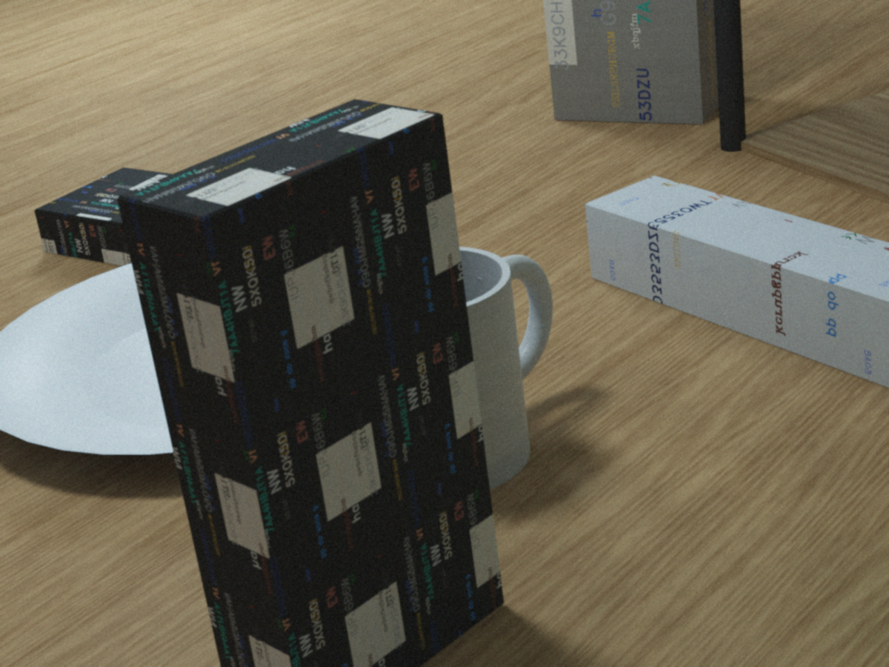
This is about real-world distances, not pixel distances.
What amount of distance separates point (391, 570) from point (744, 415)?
0.20 metres

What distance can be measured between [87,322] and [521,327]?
0.22m

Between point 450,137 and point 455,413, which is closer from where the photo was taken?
point 455,413

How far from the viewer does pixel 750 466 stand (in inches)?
23.93

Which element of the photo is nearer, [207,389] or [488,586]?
[207,389]

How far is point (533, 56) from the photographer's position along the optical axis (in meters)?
1.16

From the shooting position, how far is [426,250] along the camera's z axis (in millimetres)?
478

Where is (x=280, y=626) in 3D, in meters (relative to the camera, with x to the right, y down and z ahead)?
(-0.048, 0.086, 0.468)

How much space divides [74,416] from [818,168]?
0.42 metres

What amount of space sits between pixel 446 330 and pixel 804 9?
783mm

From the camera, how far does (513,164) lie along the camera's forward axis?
3.127 feet

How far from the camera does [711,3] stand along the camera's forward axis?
0.97 meters

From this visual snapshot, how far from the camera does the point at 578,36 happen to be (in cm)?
98.6

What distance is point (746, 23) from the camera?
1.17 meters

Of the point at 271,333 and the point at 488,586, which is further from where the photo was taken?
the point at 488,586

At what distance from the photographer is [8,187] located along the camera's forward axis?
3.383 ft

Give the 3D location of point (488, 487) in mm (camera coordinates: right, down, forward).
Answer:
(15, 51, 525)

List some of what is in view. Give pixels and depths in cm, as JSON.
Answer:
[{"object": "box", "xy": [322, 389], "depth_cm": 45.8}]
